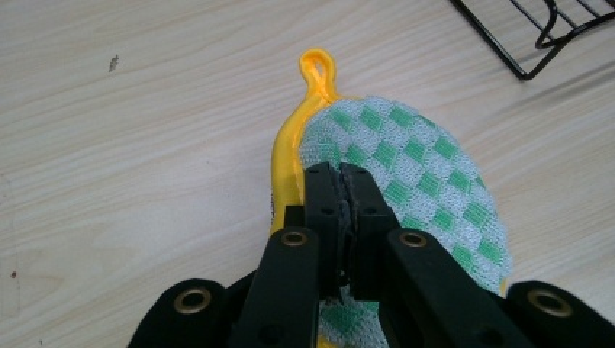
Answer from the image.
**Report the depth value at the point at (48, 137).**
In this image, the depth of the point at (48, 137) is roughly 209 millimetres.

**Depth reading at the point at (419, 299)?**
Relative to the camera, the point at (419, 299) sits at a depth of 57 millimetres.

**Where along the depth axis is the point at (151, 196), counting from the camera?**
The picture puts the point at (151, 196) at a depth of 191 millimetres.

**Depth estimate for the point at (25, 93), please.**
From the lens, the point at (25, 93) is about 223 millimetres away.

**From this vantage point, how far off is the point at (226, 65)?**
The scene depth at the point at (226, 65) is 228 millimetres.

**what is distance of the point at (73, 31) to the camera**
In camera coordinates, the point at (73, 31) has a depth of 246 millimetres.

